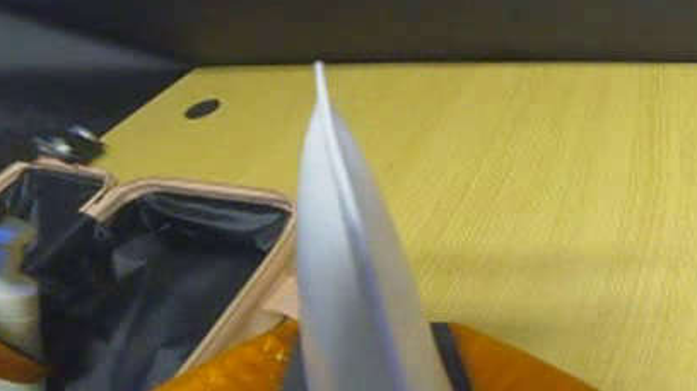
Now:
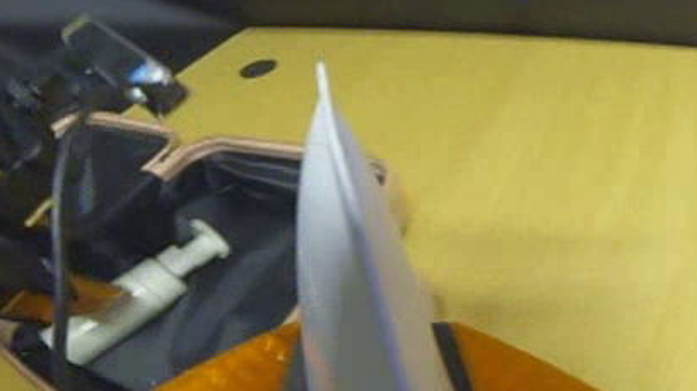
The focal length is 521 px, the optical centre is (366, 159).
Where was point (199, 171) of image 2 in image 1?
[133, 212]
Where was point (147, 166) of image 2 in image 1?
[84, 207]
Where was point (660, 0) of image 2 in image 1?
[589, 11]
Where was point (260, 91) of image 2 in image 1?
[203, 131]
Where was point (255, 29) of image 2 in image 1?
[200, 70]
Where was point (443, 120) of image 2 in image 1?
[368, 153]
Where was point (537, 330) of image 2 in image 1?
hidden
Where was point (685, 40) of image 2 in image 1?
[622, 50]
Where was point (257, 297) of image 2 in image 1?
[185, 330]
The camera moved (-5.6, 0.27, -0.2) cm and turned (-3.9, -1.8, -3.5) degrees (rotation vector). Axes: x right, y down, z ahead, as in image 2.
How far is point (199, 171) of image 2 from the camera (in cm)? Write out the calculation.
Match in image 1: (133, 212)
Lens distortion: too large to triangulate
Depth: about 47.7 cm
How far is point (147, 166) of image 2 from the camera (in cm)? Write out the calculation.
Match in image 1: (84, 207)
Lens distortion: too large to triangulate
Depth: about 46.0 cm
